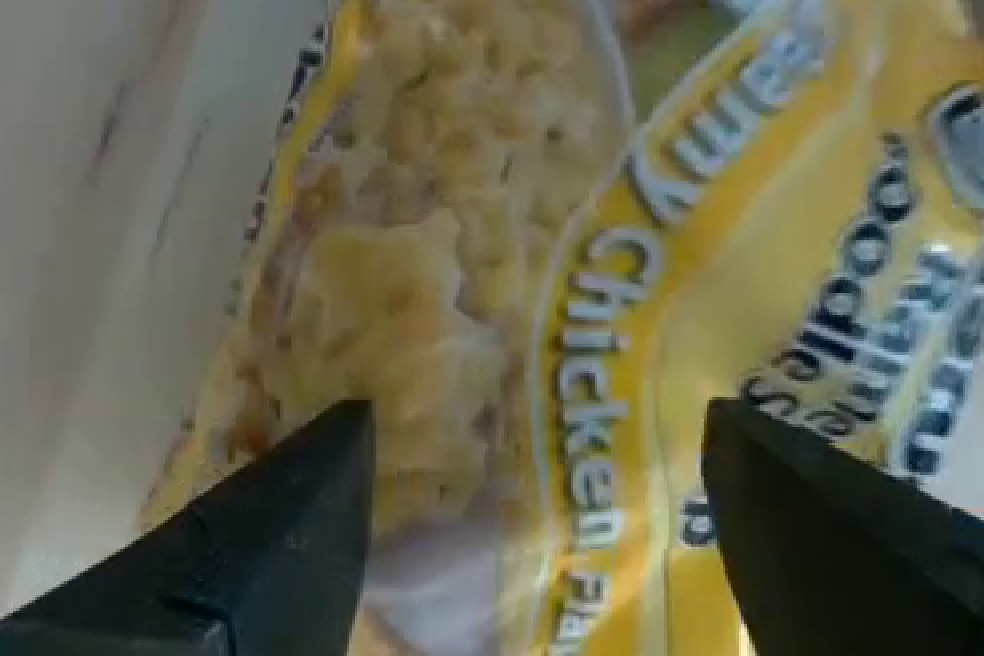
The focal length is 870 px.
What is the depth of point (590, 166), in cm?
10.2
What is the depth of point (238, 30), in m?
0.13
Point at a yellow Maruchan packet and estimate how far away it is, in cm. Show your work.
Location: (638, 196)
Endpoints: (268, 187), (960, 404)
Size in pixels = √((960 − 268)² + (404 − 187)²) = 725 px
True size ≈ 9.4 cm
Distance = focal length × true size ÷ size in pixels = 870 × 9.4 ÷ 725 = 11.3 cm
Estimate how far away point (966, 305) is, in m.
0.11
